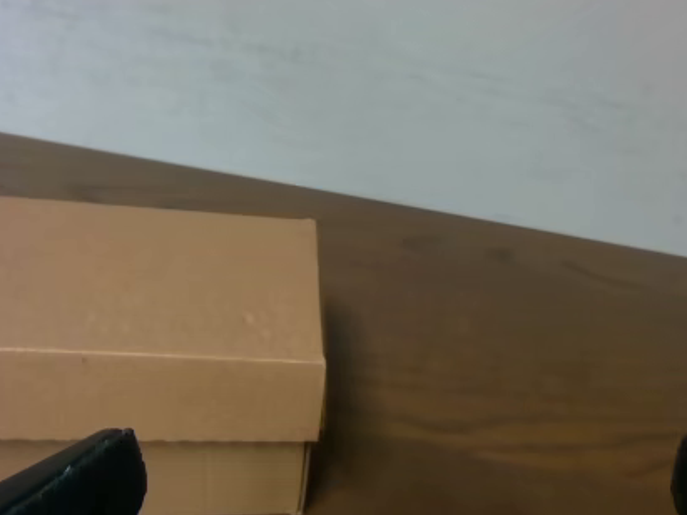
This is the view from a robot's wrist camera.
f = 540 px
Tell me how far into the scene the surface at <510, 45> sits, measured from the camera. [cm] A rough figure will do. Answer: about 52 centimeters
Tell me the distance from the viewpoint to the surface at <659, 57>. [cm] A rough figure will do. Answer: about 50 centimeters
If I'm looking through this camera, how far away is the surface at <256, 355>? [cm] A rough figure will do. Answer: about 21 centimeters
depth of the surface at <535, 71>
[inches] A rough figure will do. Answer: about 21 inches
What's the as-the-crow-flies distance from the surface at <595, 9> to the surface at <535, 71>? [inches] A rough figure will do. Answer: about 3 inches
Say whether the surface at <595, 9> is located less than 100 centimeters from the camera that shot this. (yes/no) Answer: yes
